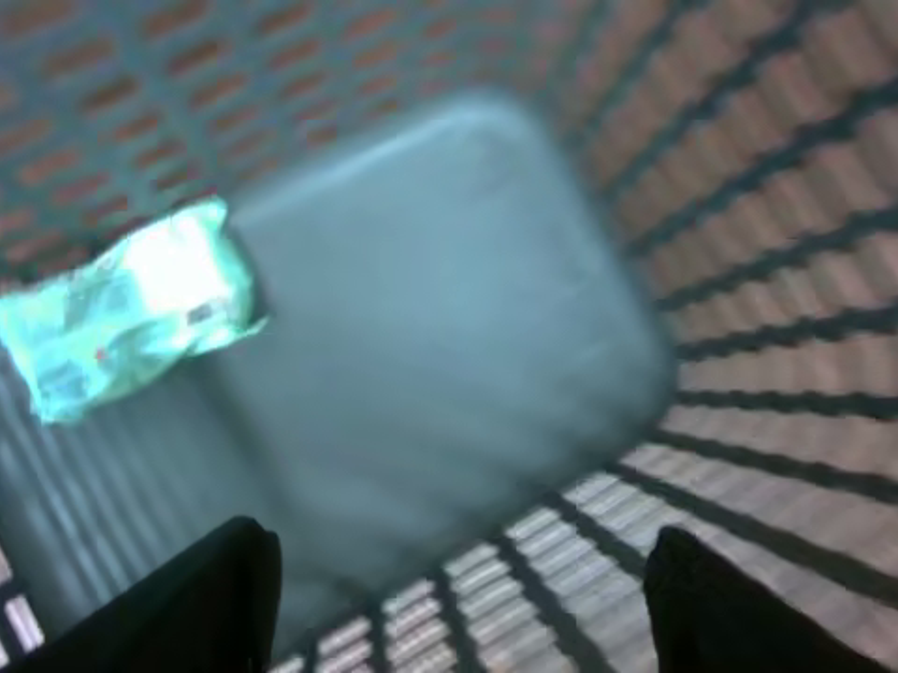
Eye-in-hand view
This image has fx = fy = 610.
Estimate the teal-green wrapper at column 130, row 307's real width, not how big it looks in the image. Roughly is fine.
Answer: 0.07 meters
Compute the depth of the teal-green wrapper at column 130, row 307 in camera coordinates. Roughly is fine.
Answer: 0.30 meters
